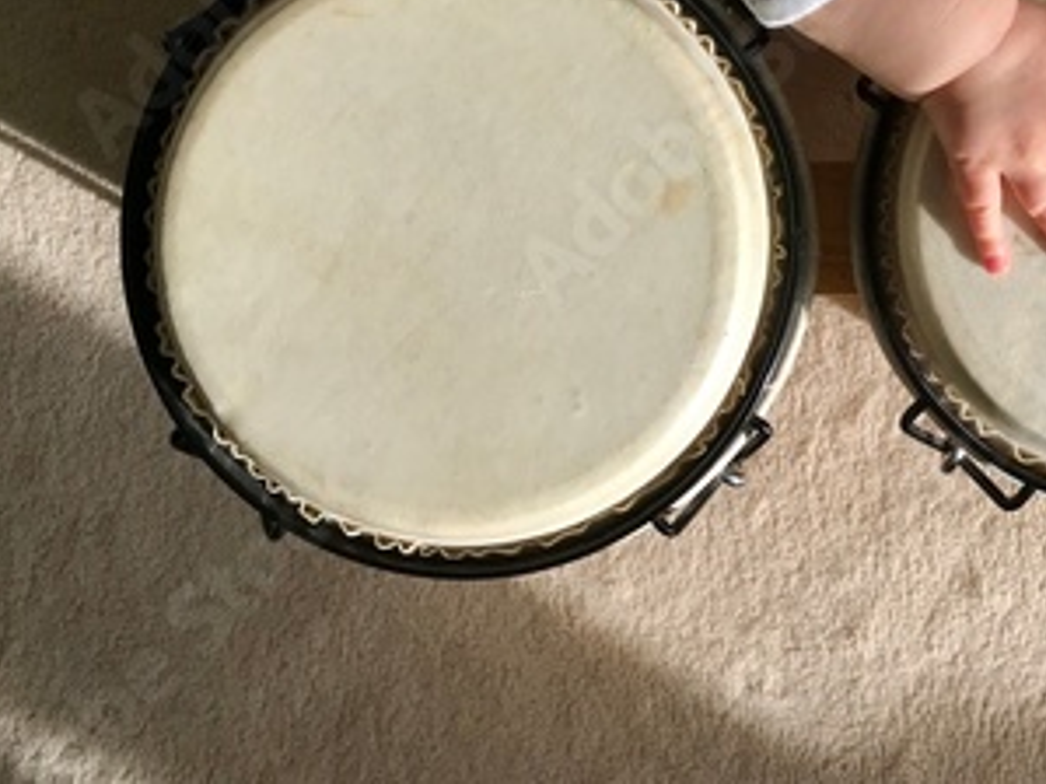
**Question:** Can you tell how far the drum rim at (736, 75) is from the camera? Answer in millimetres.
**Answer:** About 857 millimetres.

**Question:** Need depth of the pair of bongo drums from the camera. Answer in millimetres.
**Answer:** About 841 millimetres.

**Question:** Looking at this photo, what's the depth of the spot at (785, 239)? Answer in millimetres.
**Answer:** About 860 millimetres.

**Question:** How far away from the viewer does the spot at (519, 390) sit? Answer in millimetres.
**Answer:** About 844 millimetres.

